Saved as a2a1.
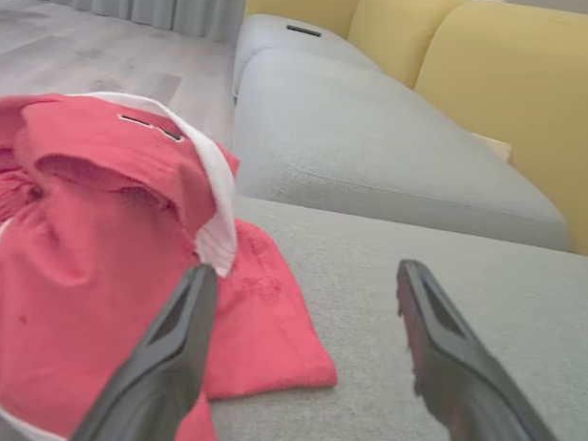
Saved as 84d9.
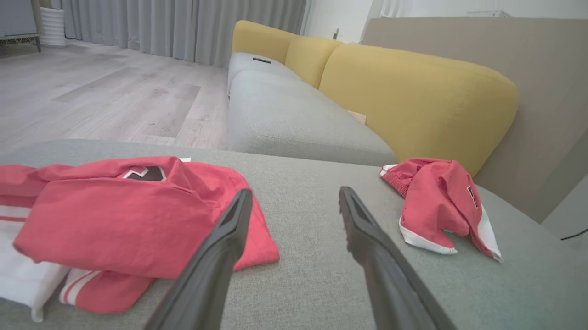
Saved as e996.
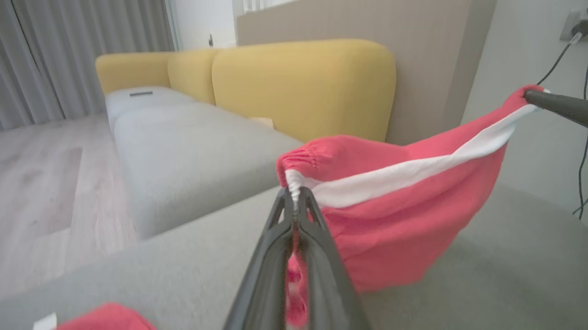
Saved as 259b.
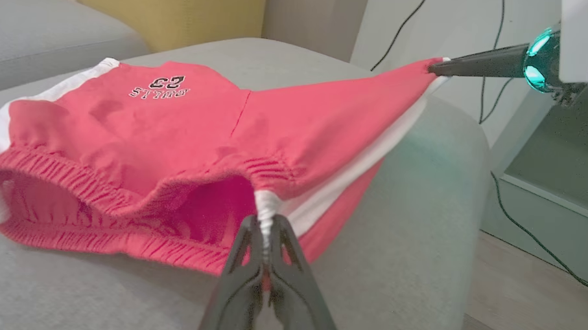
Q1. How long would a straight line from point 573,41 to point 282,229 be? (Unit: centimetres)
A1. ~27.3 cm

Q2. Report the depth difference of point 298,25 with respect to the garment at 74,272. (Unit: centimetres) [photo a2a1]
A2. ~192.8 cm

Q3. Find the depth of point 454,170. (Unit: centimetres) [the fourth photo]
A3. ~37.8 cm

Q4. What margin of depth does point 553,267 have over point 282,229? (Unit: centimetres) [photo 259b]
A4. ~74.1 cm

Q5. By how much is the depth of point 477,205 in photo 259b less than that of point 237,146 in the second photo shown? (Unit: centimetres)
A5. 35.2 cm

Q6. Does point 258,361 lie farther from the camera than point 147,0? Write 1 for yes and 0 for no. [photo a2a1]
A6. 0

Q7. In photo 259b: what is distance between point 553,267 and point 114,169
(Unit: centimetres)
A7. ~105.5 cm

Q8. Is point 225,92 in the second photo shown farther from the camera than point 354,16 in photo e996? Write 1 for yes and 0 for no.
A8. 1

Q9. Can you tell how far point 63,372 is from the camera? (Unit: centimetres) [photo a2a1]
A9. ~17.1 cm

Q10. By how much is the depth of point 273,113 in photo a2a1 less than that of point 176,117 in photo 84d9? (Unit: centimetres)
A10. 48.2 cm

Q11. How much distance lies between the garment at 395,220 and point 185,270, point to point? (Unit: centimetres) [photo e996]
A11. ~27.3 cm

